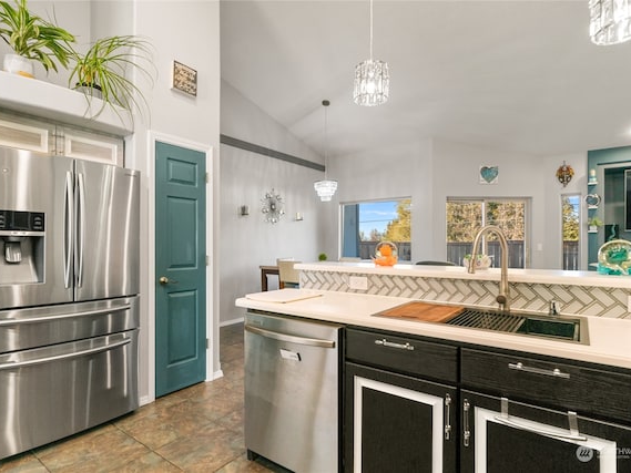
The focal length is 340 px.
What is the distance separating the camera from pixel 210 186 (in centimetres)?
320

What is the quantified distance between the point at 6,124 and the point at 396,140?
5871mm

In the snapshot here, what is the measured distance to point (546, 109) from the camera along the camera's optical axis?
4953mm

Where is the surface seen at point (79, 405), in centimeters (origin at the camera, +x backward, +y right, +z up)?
(-218, -154, -110)

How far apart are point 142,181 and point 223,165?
2.75 metres

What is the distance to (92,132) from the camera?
2.56 metres

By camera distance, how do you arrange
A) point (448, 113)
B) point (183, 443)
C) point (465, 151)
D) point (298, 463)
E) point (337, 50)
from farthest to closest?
point (465, 151)
point (448, 113)
point (337, 50)
point (183, 443)
point (298, 463)

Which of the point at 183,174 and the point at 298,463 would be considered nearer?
the point at 298,463

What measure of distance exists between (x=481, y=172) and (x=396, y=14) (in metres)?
3.85

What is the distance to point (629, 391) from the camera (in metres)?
1.08

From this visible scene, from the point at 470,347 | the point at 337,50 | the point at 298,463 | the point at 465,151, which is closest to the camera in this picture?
the point at 470,347

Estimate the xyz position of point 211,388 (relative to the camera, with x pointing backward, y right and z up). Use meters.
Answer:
(-3.01, -0.93, -1.35)

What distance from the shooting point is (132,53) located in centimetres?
269

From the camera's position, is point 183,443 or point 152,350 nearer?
point 183,443

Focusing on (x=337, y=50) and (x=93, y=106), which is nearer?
(x=93, y=106)

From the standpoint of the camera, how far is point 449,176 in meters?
6.45

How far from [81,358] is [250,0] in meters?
3.83

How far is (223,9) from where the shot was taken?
396 centimetres

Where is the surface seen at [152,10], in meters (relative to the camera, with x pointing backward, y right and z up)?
(-2.77, -1.34, 1.85)

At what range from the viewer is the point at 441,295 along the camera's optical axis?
2026 millimetres

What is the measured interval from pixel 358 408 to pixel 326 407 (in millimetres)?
167

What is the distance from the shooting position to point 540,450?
47.0 inches

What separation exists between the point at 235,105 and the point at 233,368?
4138 mm
